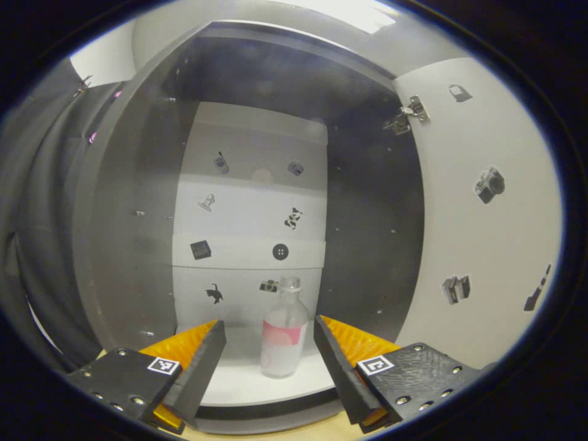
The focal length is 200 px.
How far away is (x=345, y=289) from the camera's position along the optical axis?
40.0cm

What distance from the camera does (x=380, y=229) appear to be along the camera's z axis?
33.5 centimetres

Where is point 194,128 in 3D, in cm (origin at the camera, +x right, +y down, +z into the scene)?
(-22.9, -25.2, 37.4)

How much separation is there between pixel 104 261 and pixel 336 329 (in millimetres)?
174

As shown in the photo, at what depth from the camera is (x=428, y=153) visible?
231mm

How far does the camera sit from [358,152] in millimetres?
401

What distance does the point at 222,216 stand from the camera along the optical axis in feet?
1.301

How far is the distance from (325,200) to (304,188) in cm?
6.9

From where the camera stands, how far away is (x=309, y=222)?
48.5 centimetres

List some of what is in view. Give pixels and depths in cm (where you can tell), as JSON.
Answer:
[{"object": "clear bottle", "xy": [282, 334]}, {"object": "cabinet", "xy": [124, 245], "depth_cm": 11.7}, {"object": "white shelf", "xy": [271, 386]}]

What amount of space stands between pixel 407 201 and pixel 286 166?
300mm

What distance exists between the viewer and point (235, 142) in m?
0.417

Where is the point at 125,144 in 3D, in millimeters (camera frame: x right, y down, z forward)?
(-126, -69, 97)

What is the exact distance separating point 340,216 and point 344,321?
278 mm

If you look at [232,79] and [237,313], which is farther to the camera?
[237,313]

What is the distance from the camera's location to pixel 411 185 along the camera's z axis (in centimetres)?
27.2

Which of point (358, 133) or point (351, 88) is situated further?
point (358, 133)
